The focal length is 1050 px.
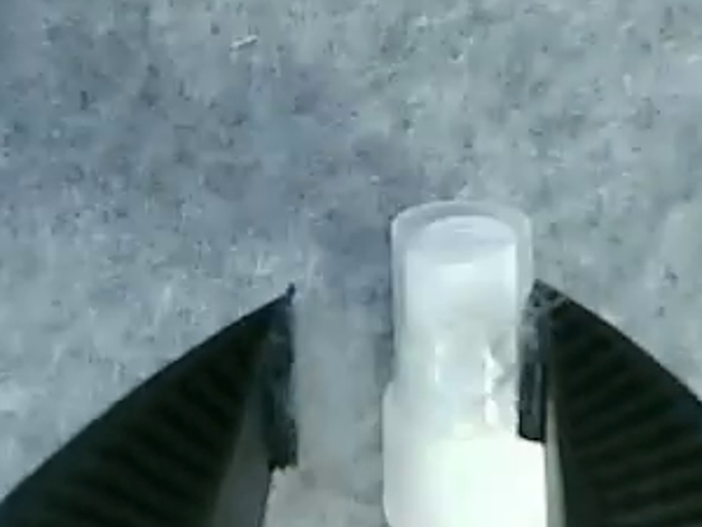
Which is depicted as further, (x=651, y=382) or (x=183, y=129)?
(x=183, y=129)

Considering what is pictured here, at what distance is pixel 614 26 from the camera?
12.7 centimetres

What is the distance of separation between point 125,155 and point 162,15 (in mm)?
20

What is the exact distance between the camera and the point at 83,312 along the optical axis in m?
0.149

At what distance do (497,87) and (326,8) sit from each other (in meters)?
0.024

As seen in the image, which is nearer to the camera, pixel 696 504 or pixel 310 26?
pixel 696 504

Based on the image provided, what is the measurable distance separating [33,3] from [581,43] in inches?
2.67

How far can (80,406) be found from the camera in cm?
15.7

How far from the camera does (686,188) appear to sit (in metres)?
0.136

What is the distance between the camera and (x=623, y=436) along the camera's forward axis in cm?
10.3

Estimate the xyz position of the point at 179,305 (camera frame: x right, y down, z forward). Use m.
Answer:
(-0.024, 0.006, 0.148)

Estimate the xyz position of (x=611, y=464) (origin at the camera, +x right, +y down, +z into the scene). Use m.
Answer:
(0.024, 0.018, 0.099)

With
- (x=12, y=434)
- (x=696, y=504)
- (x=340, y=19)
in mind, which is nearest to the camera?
(x=696, y=504)

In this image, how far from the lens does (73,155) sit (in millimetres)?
139

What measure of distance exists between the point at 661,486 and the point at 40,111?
0.088 meters

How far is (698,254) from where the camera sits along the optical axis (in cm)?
14.1

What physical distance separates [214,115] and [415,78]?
2.6 centimetres

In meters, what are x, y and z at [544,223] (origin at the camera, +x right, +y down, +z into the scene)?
(0.026, -0.005, 0.140)

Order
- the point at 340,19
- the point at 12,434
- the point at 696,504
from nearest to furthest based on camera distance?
the point at 696,504
the point at 340,19
the point at 12,434

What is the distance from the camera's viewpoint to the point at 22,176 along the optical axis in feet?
0.461

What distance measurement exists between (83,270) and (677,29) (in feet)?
0.277

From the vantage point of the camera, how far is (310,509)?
16.3 cm
